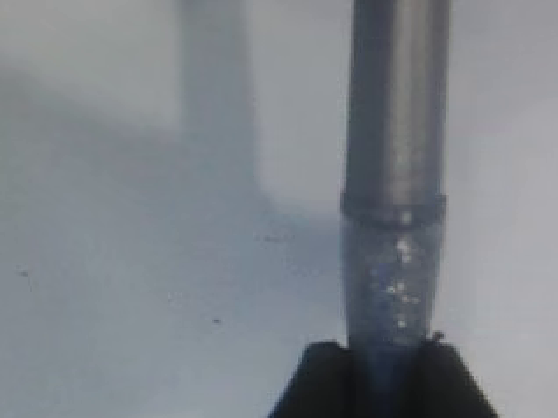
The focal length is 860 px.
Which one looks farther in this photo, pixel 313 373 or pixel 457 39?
pixel 457 39

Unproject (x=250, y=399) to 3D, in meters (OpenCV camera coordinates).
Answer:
(-0.006, 0.039, 0.179)

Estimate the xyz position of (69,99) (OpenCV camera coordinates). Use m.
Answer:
(-0.041, -0.022, 0.174)

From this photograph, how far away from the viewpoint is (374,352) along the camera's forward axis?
0.116 metres

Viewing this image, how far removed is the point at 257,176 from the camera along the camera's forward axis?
0.577 feet

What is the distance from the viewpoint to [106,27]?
173 millimetres

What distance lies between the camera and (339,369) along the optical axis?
4.31 inches

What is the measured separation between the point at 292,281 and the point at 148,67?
0.052 metres

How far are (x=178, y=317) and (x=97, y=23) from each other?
60 millimetres

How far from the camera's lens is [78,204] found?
0.576 feet

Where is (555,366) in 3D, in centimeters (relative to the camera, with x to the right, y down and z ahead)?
(5.9, 3.3, 18.0)

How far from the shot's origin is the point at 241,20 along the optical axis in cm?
17.3

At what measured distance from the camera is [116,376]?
0.584ft

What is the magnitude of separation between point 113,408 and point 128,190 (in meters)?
0.044

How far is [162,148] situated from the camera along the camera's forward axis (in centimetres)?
17.5

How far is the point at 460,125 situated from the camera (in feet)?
0.577

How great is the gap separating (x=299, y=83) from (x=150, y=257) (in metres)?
0.046

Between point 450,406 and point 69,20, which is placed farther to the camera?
point 69,20

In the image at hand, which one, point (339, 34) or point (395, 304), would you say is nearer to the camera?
point (395, 304)

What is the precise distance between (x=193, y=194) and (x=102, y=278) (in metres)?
0.024
